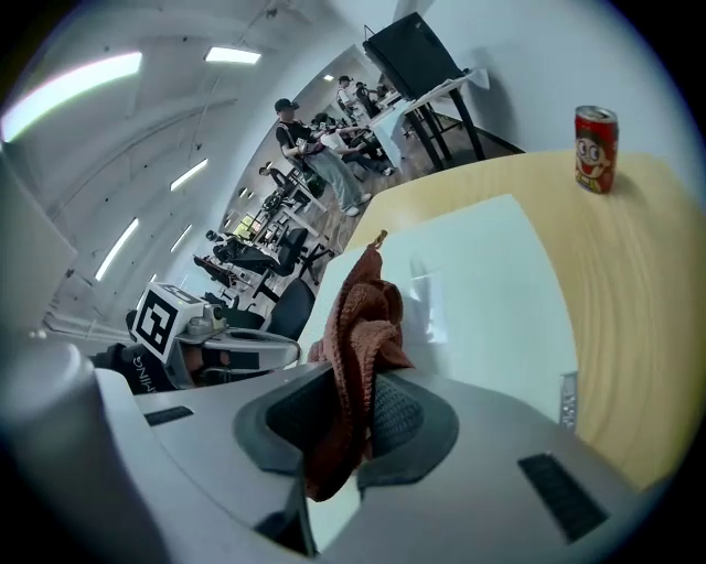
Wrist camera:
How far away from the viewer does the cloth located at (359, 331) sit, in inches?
3.7 inches or so.
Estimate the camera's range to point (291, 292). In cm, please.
Roughly 113.9 centimeters.
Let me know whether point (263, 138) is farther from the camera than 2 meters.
yep
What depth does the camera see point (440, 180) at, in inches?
Looks like 10.5 inches.
